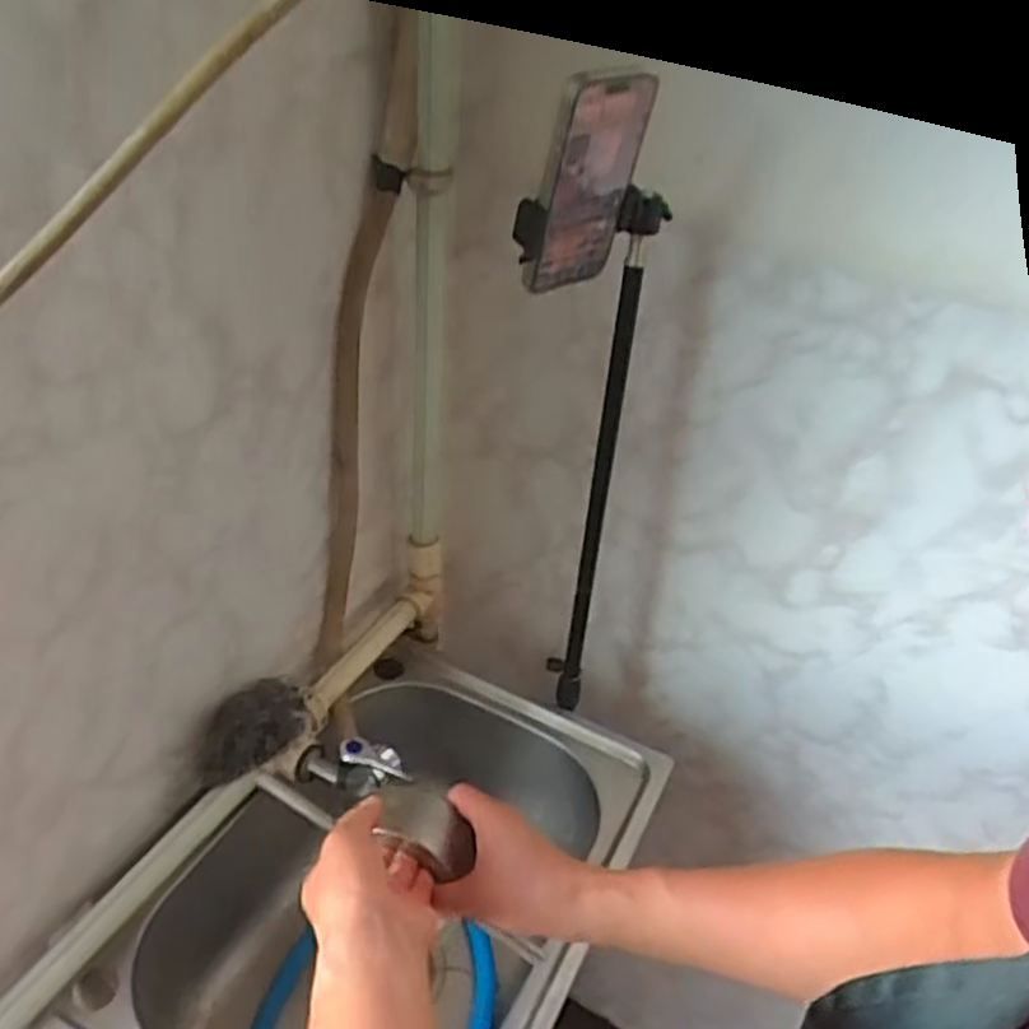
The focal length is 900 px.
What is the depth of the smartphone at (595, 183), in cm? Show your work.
Opposite edges: (610, 72), (545, 293)
Real size across the line of sight ≈ 15.4 cm
Size in the image = √((610 − 545)² + (293 − 72)²) = 230 px
Distance = focal length × real size ÷ size in the image = 900 × 15.4 ÷ 230 = 60.3 cm
